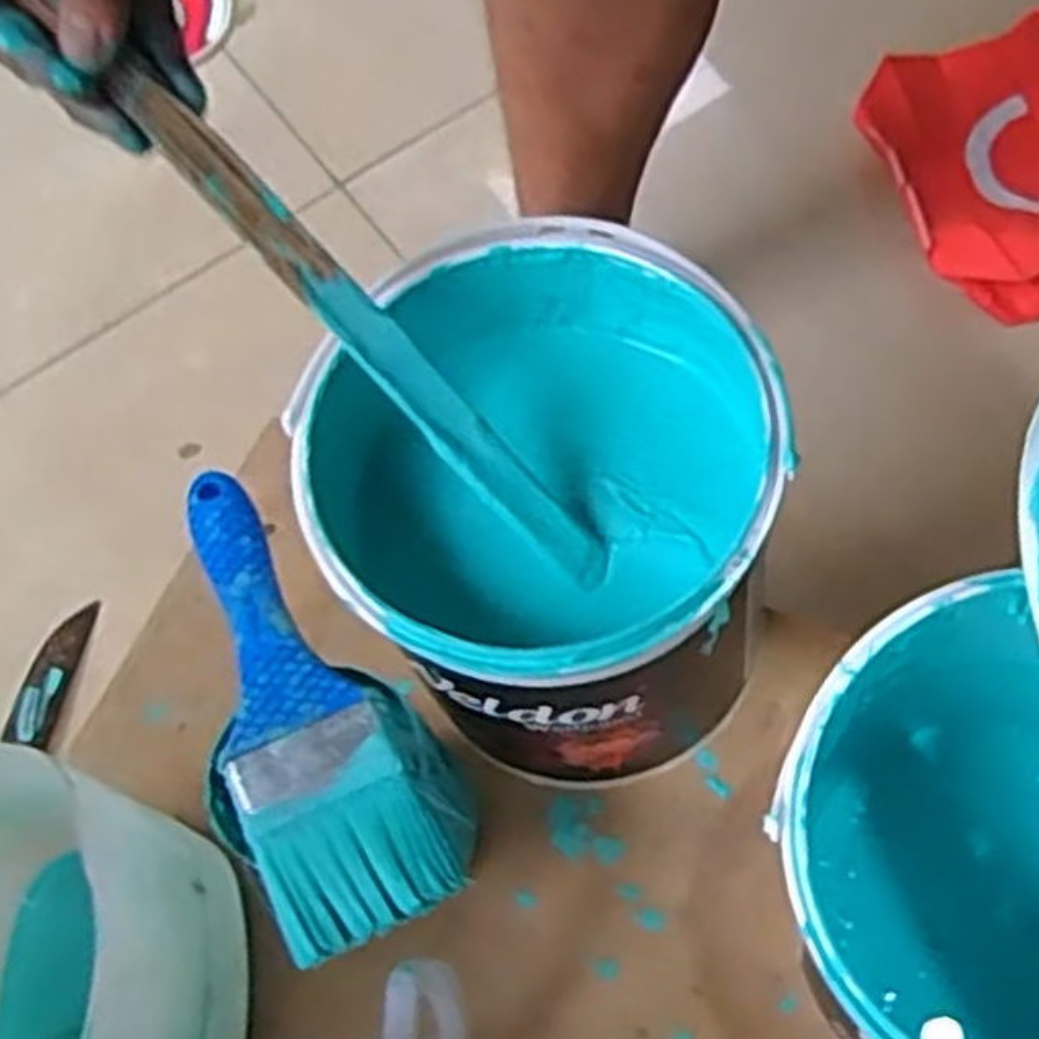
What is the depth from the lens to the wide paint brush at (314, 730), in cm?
46.2
